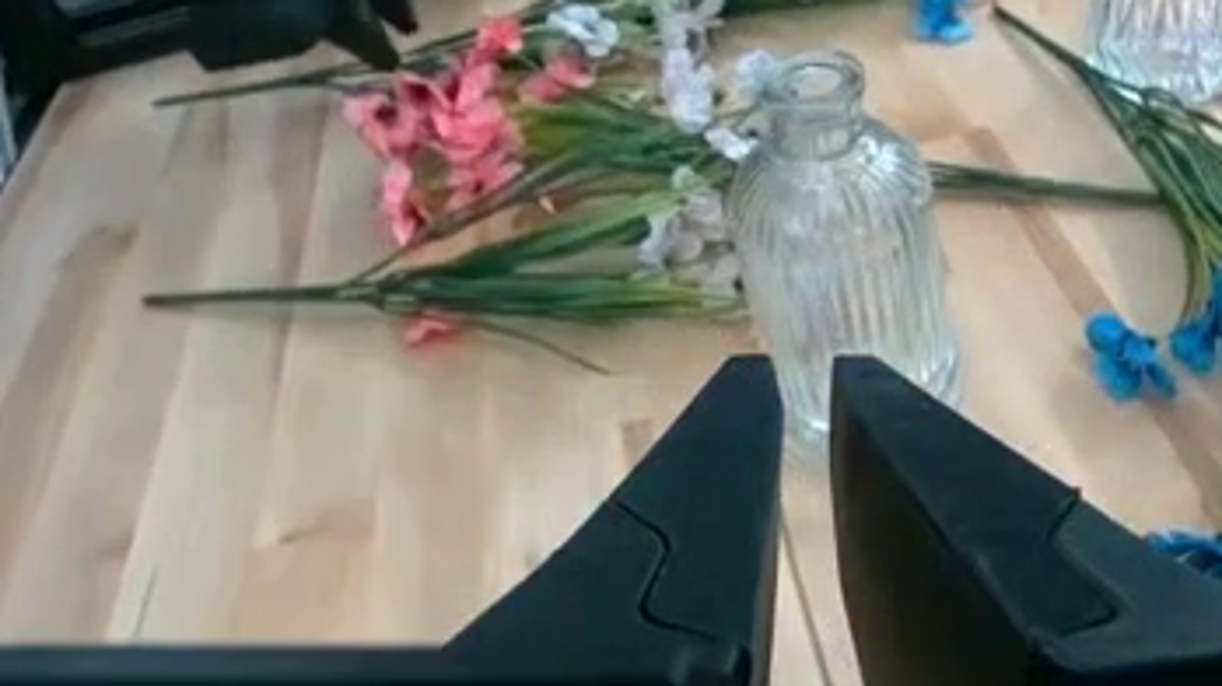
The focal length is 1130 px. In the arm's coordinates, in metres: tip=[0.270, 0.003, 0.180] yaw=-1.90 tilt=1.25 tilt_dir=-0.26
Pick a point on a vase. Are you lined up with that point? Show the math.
Vase: pixel (1178, 15)
Going straight down, the gripper lands: below the picture
Gap right in the picture ≈ 0.133 m
Gap up in the picture ≈ 0.291 m
Picture right, in the arm's axes = (cos(yaw), sin(yaw)) = (cos(-1.90), sin(-1.90)) = (-0.323, -0.946)
Picture up, in the arm's axes = (-sin(yaw), cos(yaw)) = (0.946, -0.323)
Move = gap right × picture right + gap up × picture up = 0.133 × (-0.323, -0.946) + 0.291 × (0.946, -0.323) = (0.232, -0.220) m
New position = tip + move = (0.270, 0.003) + (0.232, -0.220) = (0.502, -0.217) m
Length of the move = √(0.232² + (-0.220)²) = 0.320 m
Lined up (within 0.02 m)? 0.320 ≥ 0.02, so no
